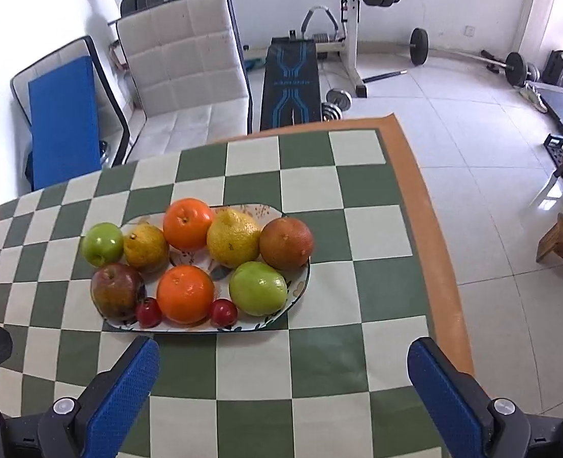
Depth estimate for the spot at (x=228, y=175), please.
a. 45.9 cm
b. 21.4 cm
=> a
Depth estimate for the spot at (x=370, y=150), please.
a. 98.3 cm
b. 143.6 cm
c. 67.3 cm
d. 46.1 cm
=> d
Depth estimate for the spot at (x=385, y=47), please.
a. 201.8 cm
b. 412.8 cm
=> a
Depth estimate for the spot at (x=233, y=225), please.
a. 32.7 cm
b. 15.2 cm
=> a
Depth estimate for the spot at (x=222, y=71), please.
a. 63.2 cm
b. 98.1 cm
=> b
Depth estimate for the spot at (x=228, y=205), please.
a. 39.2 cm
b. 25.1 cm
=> a
